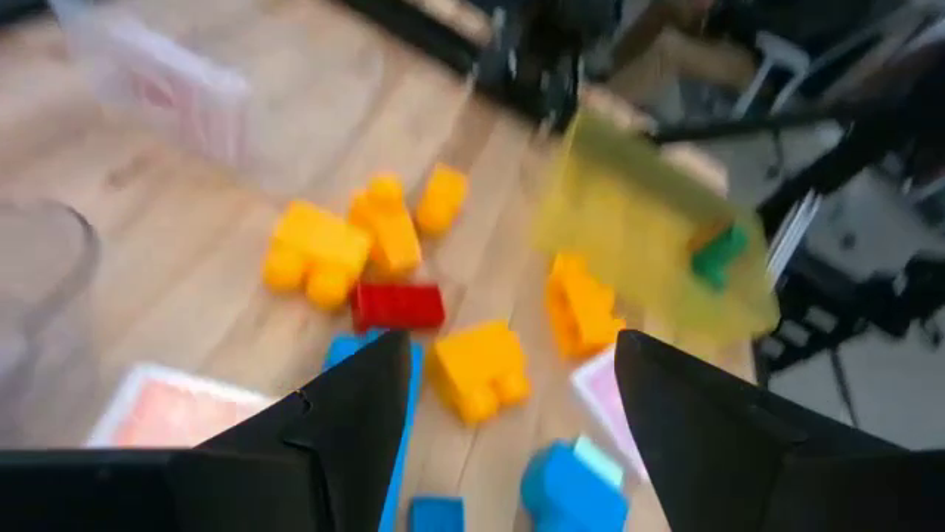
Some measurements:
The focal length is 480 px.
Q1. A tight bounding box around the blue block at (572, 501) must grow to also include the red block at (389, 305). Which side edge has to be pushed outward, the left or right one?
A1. left

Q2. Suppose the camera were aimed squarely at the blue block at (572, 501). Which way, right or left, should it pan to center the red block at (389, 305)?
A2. left

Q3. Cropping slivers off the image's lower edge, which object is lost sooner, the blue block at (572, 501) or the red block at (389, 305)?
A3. the blue block

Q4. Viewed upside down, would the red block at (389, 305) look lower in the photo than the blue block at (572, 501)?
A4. yes

